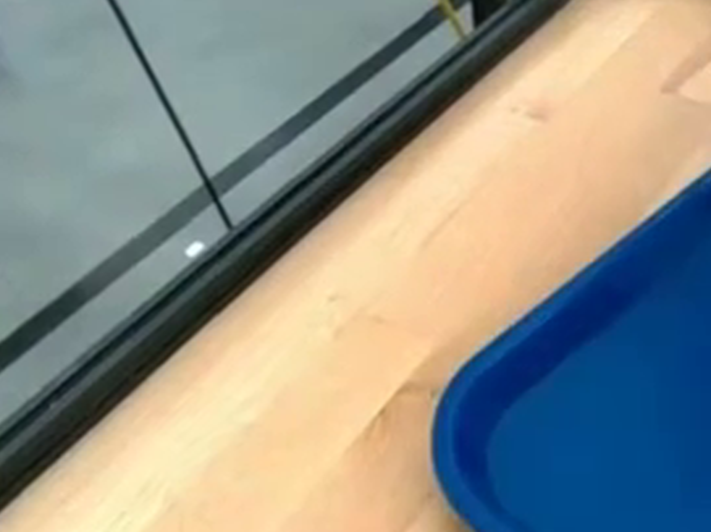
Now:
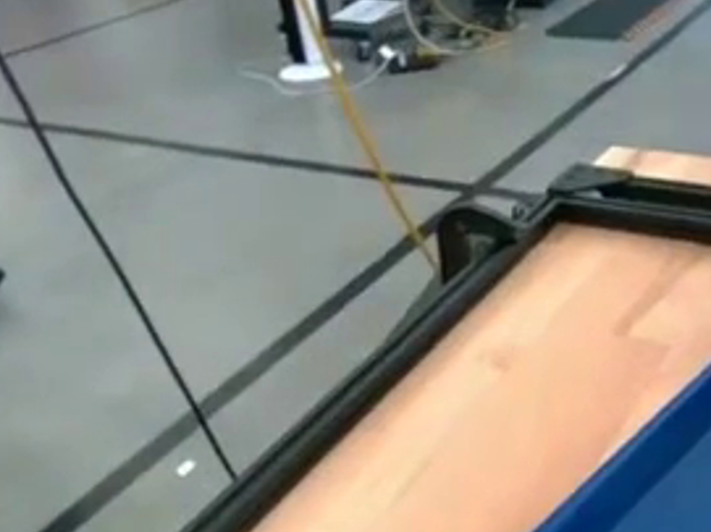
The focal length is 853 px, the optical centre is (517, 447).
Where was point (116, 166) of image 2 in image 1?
out of view
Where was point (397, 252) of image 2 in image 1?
[424, 26]
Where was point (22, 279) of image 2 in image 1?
[15, 35]
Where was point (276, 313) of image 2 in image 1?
[288, 88]
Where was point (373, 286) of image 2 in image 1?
[392, 65]
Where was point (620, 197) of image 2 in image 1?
out of view
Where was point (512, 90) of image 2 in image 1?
out of view
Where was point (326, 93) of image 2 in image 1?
out of view
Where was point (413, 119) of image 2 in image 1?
out of view
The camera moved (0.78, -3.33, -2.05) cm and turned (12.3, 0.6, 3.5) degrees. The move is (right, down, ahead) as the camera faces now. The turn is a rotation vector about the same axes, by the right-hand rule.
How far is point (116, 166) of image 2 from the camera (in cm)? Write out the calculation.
Match in image 1: out of view, so can't triangulate
Depth by eye ≈ 337.5 cm
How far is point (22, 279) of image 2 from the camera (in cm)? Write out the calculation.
Match in image 1: (15, 35)
Lens distortion: too large to triangulate
Depth by eye ≈ 267.1 cm
